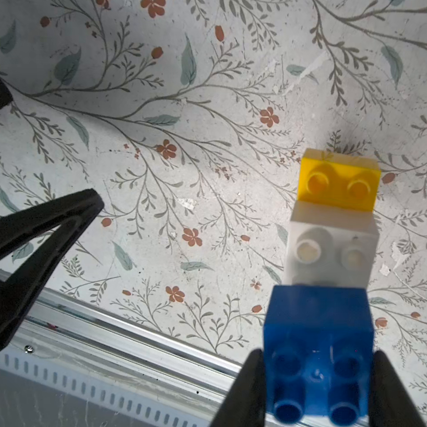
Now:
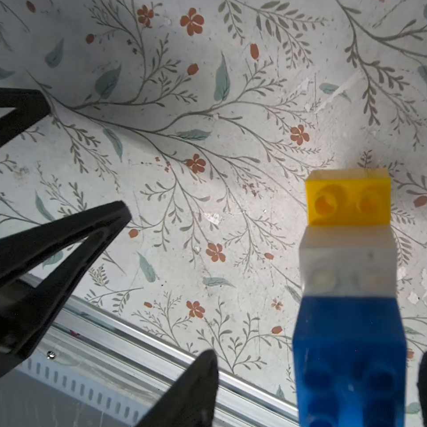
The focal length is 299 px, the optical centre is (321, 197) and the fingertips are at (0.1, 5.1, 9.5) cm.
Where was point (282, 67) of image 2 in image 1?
[248, 49]
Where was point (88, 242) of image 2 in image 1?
[59, 231]
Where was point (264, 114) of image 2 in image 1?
[232, 97]
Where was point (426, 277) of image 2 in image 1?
[396, 250]
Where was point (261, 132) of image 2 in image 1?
[230, 115]
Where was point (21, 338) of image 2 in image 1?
out of view
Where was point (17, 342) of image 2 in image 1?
out of view
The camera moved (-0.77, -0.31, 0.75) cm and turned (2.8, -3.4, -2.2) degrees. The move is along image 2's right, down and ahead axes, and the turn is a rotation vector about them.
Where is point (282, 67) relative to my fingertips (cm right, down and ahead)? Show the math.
Match in image 1: (248, 49)
Lens distortion: small
With the camera's turn undone = (248, 49) rotated by (-2.8, 3.4, 2.2) degrees = (273, 66)
Shift in x = 273 − 282 = -9 px, too small to triangulate
Depth ≈ 21.1 cm
Right of the camera ≈ -2.7 cm
Down from the camera ≈ -8.6 cm
From the fingertips = (right, down, depth) − fingertips = (-2.7, -8.6, 21.1) − (0.1, 5.1, 9.5) = (-2.8, -13.7, 11.6) cm
Between the fingers? no
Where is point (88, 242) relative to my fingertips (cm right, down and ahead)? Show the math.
Match in image 1: (59, 231)
Lens distortion: small
With the camera's turn undone = (59, 231) rotated by (-2.8, 3.4, 2.2) degrees = (86, 235)
Shift in y = 235 − 242 = -7 px, too small to triangulate
Depth ≈ 15.3 cm
Right of the camera ≈ -11.9 cm
Down from the camera ≈ 2.1 cm
From the fingertips = (right, down, depth) − fingertips = (-11.9, 2.1, 15.3) − (0.1, 5.1, 9.5) = (-12.0, -3.0, 5.8) cm
Between the fingers? no
